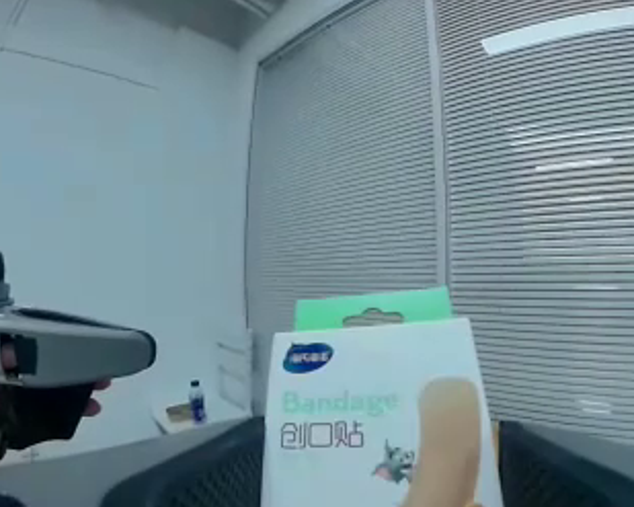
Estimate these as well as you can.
more remote of the package located at 382,479 and point 620,202 = point 620,202
depth of point 503,91 = 0.8 m
point 224,128 distance from lens = 2.0 m
